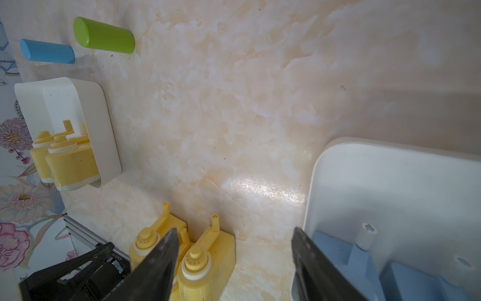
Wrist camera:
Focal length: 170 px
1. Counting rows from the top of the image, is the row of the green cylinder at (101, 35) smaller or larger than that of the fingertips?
smaller
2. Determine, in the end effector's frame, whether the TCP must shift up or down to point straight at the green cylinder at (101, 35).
up
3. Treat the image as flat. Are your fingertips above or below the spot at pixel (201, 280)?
above
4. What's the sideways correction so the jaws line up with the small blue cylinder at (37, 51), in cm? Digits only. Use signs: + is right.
-31.8
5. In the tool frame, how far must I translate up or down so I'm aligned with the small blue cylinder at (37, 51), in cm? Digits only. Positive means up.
9.2
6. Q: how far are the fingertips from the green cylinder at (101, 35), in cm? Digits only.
25.8
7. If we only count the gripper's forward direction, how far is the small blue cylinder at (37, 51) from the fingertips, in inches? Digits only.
9.3
